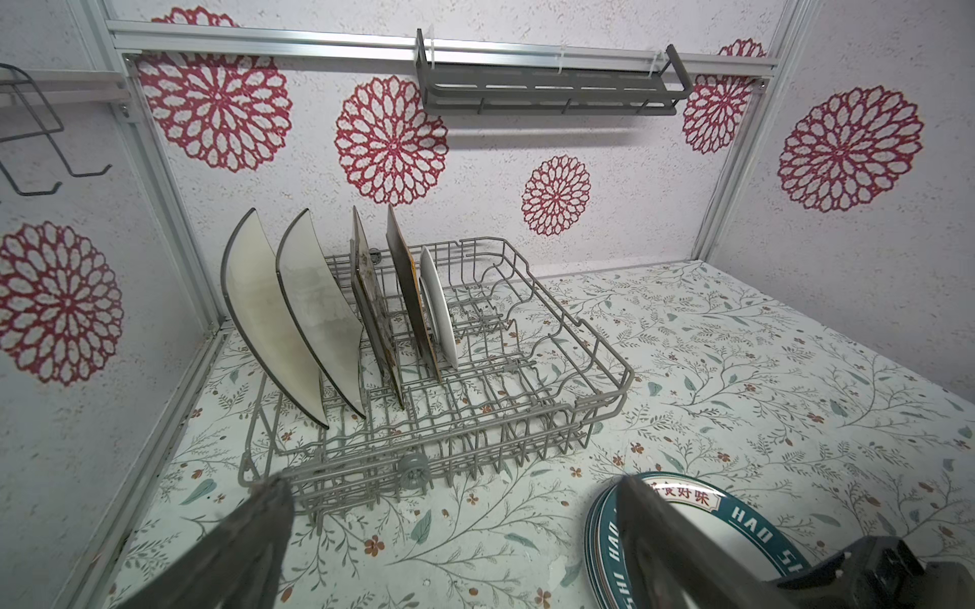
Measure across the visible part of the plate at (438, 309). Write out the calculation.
Physical size ~ 16.3 cm
Edge pixels: (422, 249), (453, 367)
Size in the image = sqrt((453 - 422)**2 + (367 - 249)**2) = 122 px
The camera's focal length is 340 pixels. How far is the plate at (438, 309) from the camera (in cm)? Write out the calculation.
Distance from the camera = focal length * physical size / size in the image = 340 * 16.3 / 122 = 45.4 cm
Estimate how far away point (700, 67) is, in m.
0.689
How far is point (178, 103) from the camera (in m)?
0.526
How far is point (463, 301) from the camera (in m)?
0.707
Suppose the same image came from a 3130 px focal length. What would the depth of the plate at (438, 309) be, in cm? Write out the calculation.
Distance from the camera = focal length * physical size / size in the image = 3130 * 16.3 / 122 = 418.2 cm
